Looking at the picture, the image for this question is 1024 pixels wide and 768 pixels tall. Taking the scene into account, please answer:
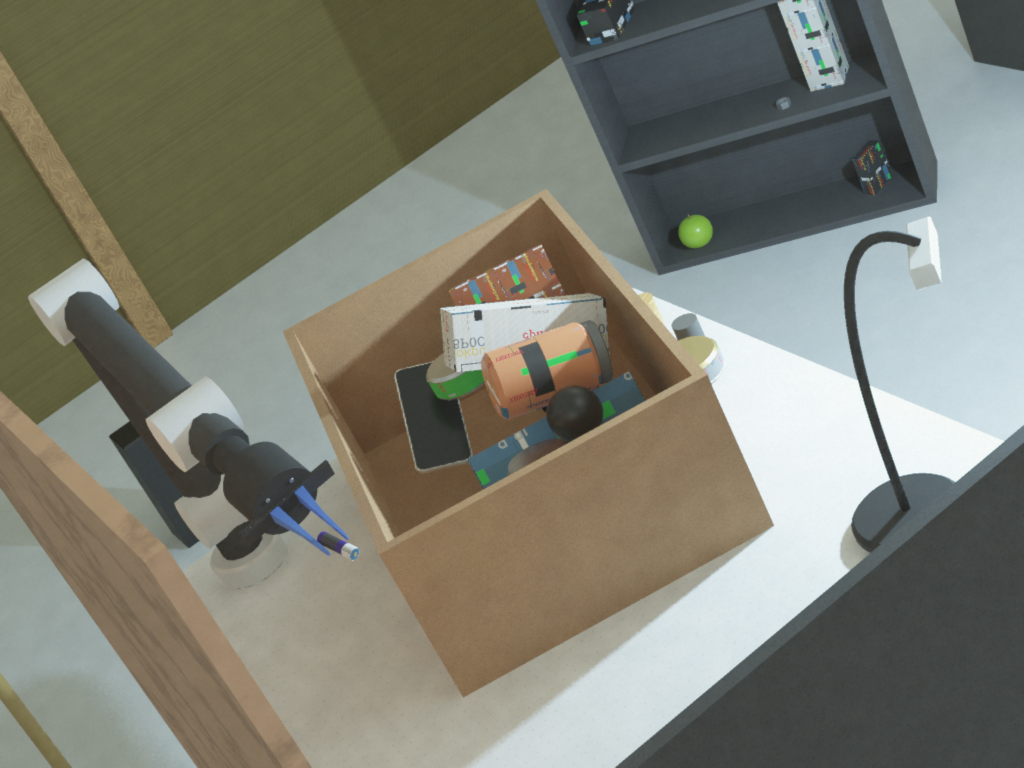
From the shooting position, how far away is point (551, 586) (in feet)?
7.070

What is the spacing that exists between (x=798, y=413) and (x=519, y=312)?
35.8 centimetres

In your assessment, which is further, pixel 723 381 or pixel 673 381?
pixel 723 381

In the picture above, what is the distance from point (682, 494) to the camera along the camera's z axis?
2.151 metres

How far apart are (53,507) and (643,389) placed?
87.6 cm

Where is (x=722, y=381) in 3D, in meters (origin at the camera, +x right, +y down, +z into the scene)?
(0.267, -0.003, 2.480)

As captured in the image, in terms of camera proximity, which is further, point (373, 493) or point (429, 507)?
point (429, 507)

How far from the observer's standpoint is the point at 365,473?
2.436m

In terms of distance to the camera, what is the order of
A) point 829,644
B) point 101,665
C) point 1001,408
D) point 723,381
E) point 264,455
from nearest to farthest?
point 829,644 → point 264,455 → point 723,381 → point 1001,408 → point 101,665

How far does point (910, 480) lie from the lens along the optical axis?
2141mm

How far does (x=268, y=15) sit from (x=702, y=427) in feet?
10.237

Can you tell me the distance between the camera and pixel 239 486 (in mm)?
2113

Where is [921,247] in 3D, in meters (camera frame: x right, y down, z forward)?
(0.399, -0.133, 1.905)

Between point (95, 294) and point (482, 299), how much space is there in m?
0.481

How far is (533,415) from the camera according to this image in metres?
2.594

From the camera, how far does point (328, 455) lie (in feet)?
13.833

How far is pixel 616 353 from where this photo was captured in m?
2.634

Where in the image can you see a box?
(512,324)
